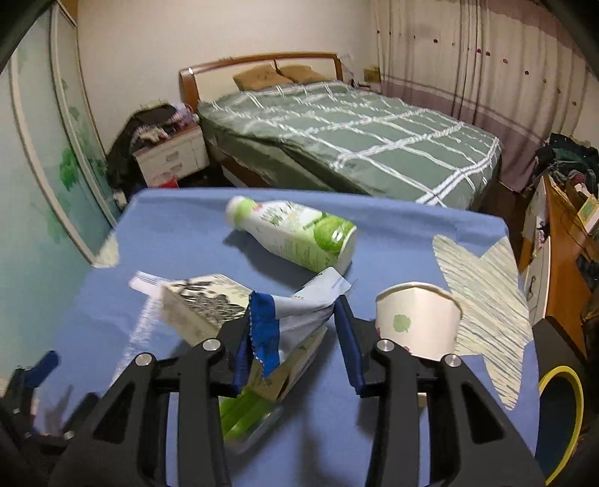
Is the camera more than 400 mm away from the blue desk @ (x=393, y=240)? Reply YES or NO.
NO
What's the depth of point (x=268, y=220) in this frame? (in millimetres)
236 mm
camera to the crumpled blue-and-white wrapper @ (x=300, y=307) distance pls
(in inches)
4.4 in
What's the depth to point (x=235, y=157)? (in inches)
51.9 in
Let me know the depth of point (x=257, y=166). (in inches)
45.1 in
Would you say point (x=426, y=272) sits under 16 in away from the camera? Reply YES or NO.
YES
